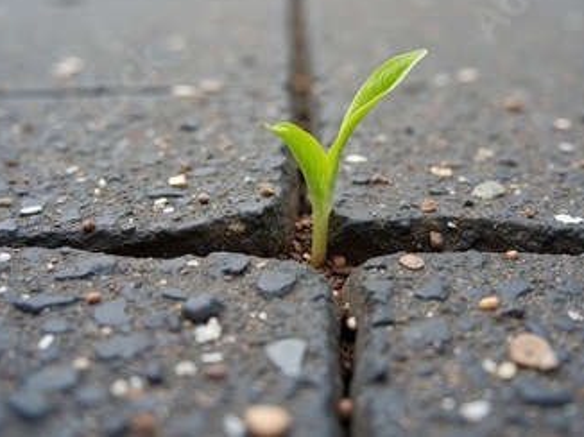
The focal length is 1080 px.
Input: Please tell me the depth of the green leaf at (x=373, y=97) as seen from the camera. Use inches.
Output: 11.2
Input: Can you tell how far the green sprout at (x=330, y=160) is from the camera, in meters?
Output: 0.286
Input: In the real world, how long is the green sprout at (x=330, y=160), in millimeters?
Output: 60
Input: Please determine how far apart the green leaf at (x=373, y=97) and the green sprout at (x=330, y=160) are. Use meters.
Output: 0.020
